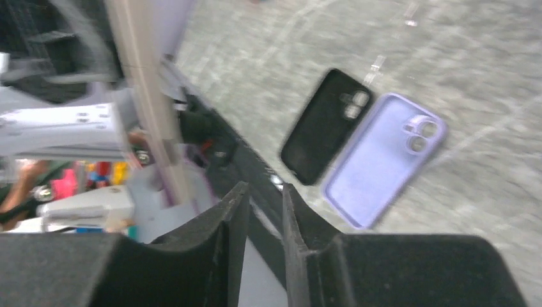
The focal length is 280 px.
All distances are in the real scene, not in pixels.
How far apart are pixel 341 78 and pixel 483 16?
151 mm

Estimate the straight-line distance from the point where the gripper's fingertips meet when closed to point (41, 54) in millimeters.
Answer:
147

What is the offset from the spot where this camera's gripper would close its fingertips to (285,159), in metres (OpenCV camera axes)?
(0.020, -0.008, 0.263)

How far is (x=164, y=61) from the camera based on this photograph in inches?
28.12

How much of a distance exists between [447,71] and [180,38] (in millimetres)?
637

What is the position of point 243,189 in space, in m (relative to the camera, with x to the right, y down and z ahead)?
(-0.015, 0.017, 0.126)

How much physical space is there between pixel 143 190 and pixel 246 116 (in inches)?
17.53

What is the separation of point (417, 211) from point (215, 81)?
434 millimetres

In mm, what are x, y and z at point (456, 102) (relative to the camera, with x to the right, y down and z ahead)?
(177, -49, 270)

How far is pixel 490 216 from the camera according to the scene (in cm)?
24.5

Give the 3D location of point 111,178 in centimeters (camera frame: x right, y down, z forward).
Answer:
(-55.3, 8.7, 92.6)

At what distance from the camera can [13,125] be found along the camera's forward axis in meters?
0.39

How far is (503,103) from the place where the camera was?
24.4 centimetres

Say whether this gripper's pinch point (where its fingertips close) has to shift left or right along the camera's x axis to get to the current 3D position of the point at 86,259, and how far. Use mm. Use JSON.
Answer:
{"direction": "left", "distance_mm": 16}

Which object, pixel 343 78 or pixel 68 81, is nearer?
pixel 68 81

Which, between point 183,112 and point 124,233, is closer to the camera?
point 183,112

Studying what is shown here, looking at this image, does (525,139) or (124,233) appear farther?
(124,233)

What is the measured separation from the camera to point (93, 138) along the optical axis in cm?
43.2

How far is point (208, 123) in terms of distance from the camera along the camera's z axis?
542mm

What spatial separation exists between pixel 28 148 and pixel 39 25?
0.36 meters

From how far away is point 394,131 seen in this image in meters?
0.31

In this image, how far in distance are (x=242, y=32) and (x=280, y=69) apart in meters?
0.13

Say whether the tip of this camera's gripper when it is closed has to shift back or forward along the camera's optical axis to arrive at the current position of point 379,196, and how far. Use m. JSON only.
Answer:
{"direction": "forward", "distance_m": 0.163}

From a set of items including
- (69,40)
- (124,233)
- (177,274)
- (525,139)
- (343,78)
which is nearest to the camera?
(177,274)

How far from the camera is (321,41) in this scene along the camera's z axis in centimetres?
38.4

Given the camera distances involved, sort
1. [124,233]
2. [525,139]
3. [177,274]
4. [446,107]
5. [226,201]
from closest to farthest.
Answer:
[177,274] → [226,201] → [525,139] → [446,107] → [124,233]

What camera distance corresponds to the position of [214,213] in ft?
0.32
